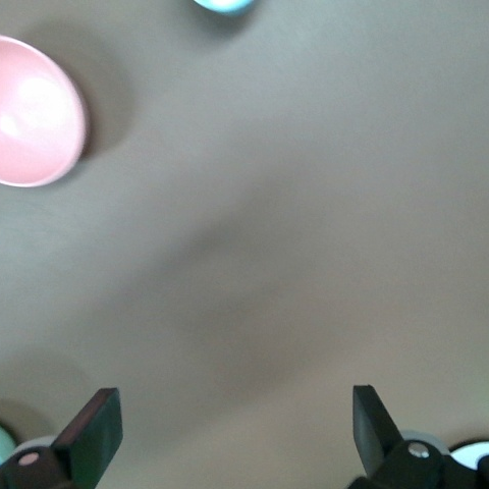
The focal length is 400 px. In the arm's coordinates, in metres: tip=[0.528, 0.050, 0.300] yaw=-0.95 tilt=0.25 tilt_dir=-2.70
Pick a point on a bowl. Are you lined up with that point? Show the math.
Bowl: pixel (11, 119)
Where the gripper would land: (263, 203)
Error right in the picture: about -0.261 m
Error up in the picture: about 0.096 m
Picture right, in the arm's axes = (cos(yaw), sin(yaw)) = (cos(-0.95), sin(-0.95)) = (0.582, -0.813)
Picture up, in the arm's axes = (-sin(yaw), cos(yaw)) = (0.813, 0.582)
Move = error right * picture right + error up * picture up = -0.261 * (0.582, -0.813) + 0.096 * (0.813, 0.582) = (-0.074, 0.268) m
New position = tip + move = (0.528, 0.050) + (-0.074, 0.268) = (0.454, 0.318) m
Distance to move = sqrt((-0.074)^2 + 0.268^2) = 0.278 m
Lined up (within 0.02 m)? 0.278 >= 0.02, so no
